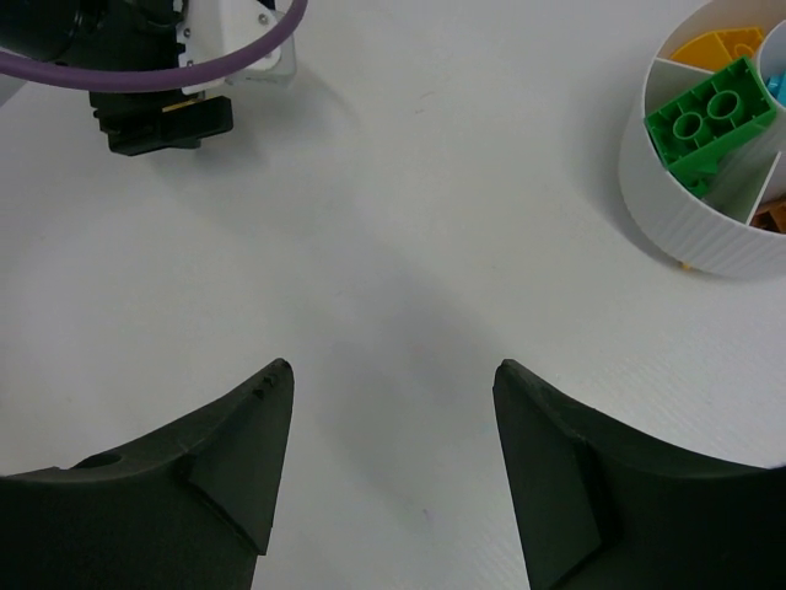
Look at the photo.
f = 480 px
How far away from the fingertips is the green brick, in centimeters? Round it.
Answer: 21 centimeters away.
